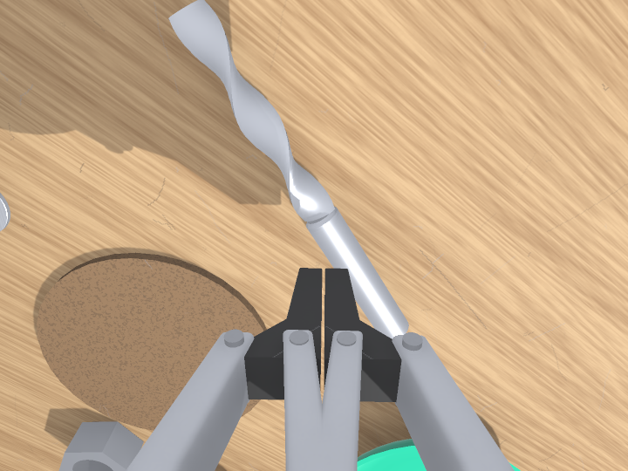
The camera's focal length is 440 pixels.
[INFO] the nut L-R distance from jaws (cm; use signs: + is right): -10.4
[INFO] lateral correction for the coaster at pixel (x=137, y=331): left
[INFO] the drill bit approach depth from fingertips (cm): 2.2
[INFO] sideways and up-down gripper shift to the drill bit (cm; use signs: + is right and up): -0.8, 2.6
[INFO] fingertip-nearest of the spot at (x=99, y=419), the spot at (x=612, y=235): spot at (x=612, y=235)
